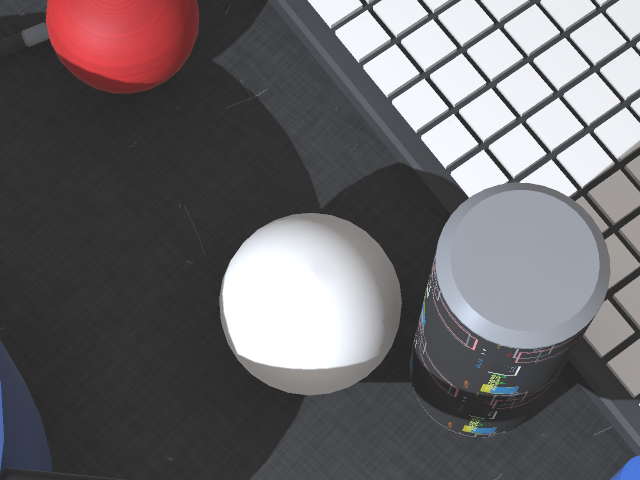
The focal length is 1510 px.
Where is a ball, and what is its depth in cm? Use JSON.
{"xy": [310, 304], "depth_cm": 52.1}
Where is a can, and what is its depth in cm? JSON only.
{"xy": [505, 306], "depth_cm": 45.0}
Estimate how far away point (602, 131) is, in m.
0.596
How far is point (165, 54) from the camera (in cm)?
58.3
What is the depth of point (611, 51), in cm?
60.8
